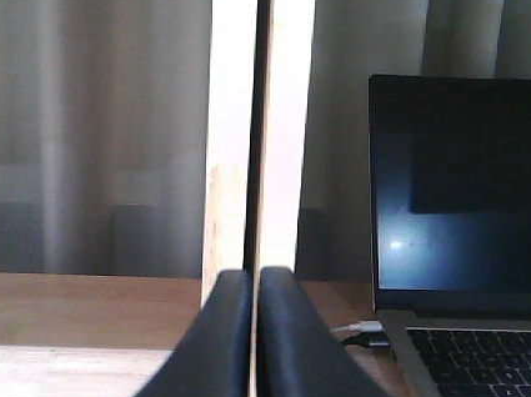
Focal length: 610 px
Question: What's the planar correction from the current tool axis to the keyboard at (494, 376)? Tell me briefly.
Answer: It's 17.9 centimetres right and 23.8 centimetres down.

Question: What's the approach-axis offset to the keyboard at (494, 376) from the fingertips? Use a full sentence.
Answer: The axial distance from the jaws to the keyboard at (494, 376) is 24.9 centimetres.

